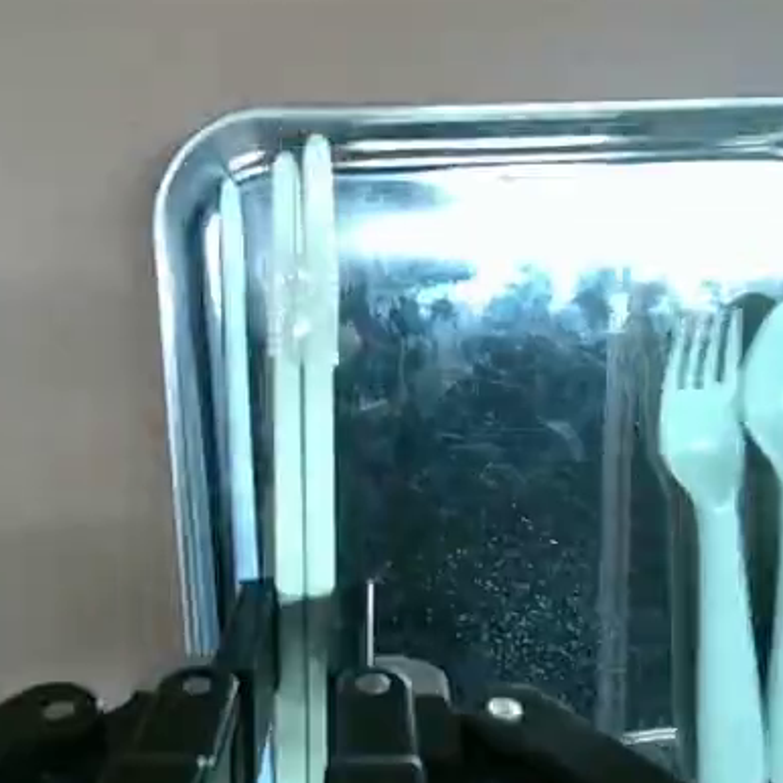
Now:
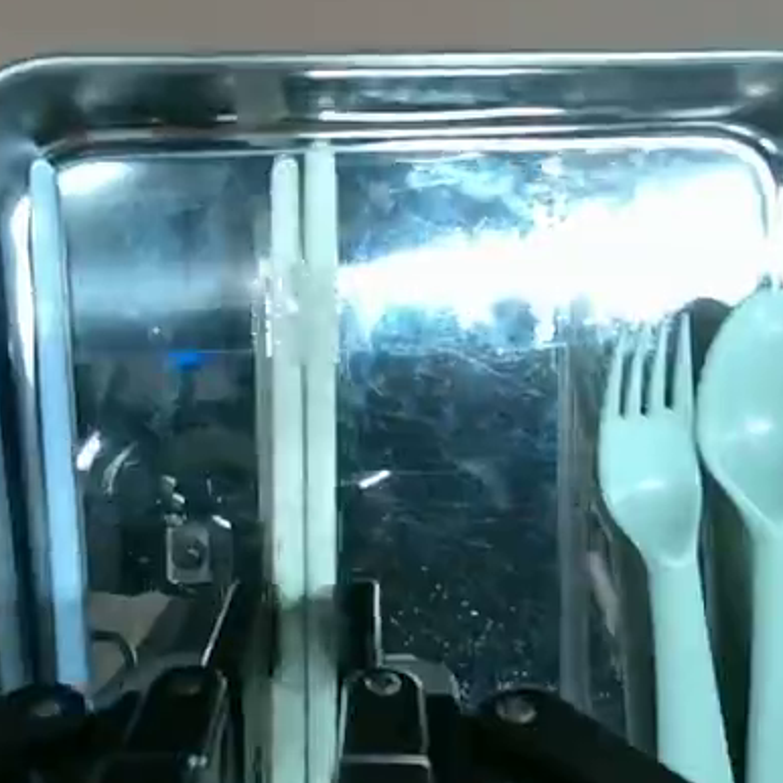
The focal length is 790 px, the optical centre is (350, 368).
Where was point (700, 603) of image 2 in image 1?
[737, 541]
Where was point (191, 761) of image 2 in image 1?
on the gripper
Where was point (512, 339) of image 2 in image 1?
[591, 326]
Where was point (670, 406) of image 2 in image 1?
[720, 381]
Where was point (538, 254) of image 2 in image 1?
[619, 253]
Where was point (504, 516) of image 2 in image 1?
[579, 465]
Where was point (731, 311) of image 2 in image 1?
[775, 304]
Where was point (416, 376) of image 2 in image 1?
[515, 353]
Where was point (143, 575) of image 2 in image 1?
hidden
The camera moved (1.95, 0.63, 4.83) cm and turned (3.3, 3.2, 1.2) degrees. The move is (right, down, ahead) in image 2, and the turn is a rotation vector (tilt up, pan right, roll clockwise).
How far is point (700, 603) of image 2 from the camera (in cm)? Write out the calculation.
In image 1: (737, 541)
Lens distortion: small
Corrected for the turn = (737, 541) rotated by (-3.3, -3.2, -1.2) degrees = (693, 577)
Parallax in y = 577 - 603 = -26 px
Pixels from centre = 577 - 368 = 209 px
Depth = (focal length · move down - pixels from centre · move ahead) / parallax = (790 · 0.63 - 209 · 4.83) / (-26) = (497.7 - 1009.47) / (-26) = -511.77 / (-26) = 19.7 cm
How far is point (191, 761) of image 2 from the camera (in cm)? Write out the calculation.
In image 1: it moves with the camera, so can't triangulate
Depth by eye ≈ 9.2 cm
